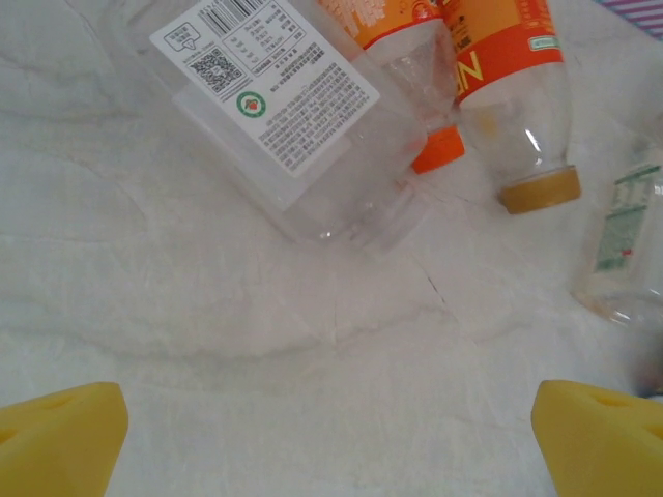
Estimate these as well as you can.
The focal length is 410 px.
Question: After a 180-degree roll of the camera about its lens axis, is the orange-capped bottle located at x=414, y=62 pictured to the right or left of the white label located at x=280, y=114?
Answer: Left.

Question: Which of the two gets the smaller horizontal pixel coordinate, the white label located at x=280, y=114 or the orange-capped bottle located at x=414, y=62?
Answer: The white label.

